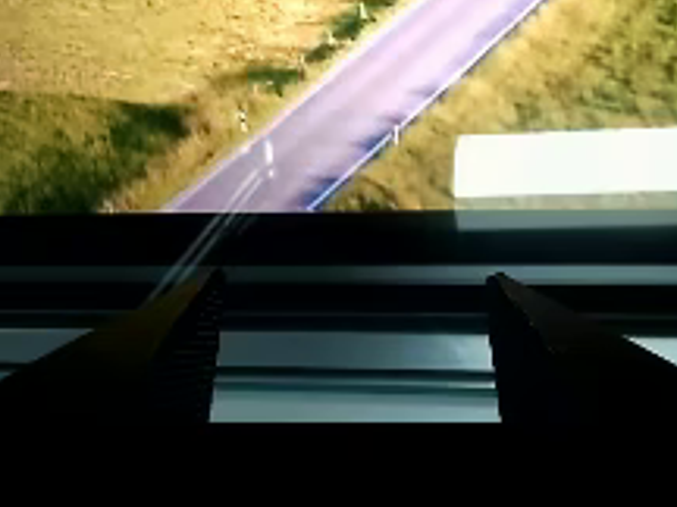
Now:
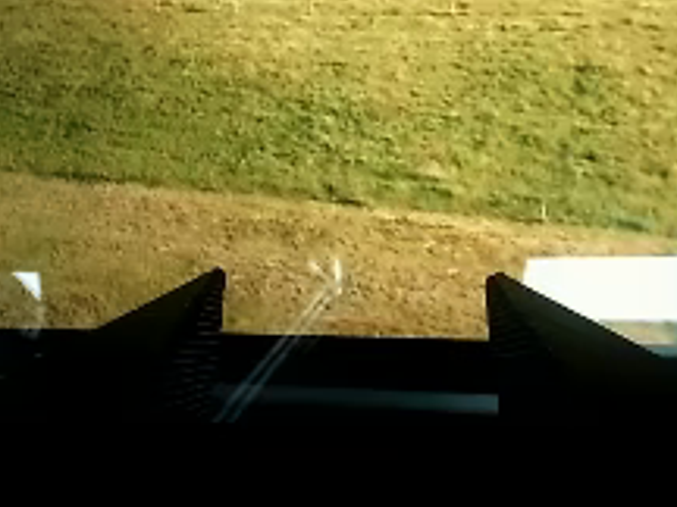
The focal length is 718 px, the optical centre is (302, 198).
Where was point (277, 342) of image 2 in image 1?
[206, 222]
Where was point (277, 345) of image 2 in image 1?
[206, 226]
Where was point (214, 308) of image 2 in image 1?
on the gripper
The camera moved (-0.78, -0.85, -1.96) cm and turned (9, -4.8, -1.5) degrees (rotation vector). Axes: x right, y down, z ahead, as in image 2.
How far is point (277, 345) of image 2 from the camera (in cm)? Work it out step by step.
Same point in image 1: (206, 226)
Lens distortion: small
Without the rotation = (206, 226) rotated by (-9, 4.8, 1.5) degrees = (263, 338)
Shift in x = 263 - 277 = -14 px
Pixels from centre = 263 - 302 = -39 px
Depth = (focal length × move right - pixels from centre × move ahead) / shift = (718 × (-0.78) - (-39) × (-1.96)) / (-14) = (-560.04 - 76.44) / (-14) = -636.48 / (-14) = 45.5 cm
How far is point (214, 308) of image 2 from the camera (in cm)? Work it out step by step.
Same point in image 1: it moves with the camera, so can't triangulate
Depth by eye ≈ 15.2 cm
